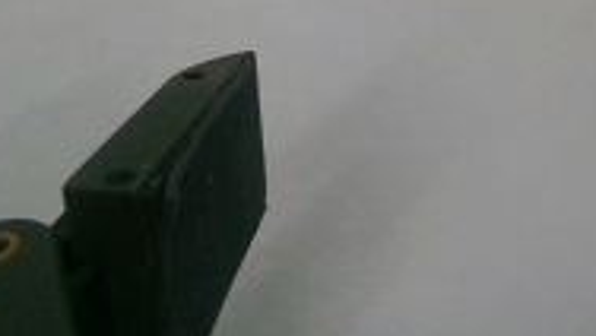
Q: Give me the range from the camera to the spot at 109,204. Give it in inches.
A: 2.8
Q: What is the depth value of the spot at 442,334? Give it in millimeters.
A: 148
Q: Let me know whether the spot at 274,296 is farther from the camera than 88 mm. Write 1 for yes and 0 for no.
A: 1
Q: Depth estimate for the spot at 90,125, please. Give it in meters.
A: 0.153
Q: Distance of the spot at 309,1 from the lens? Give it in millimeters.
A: 176
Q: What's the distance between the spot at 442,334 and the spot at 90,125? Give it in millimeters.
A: 86
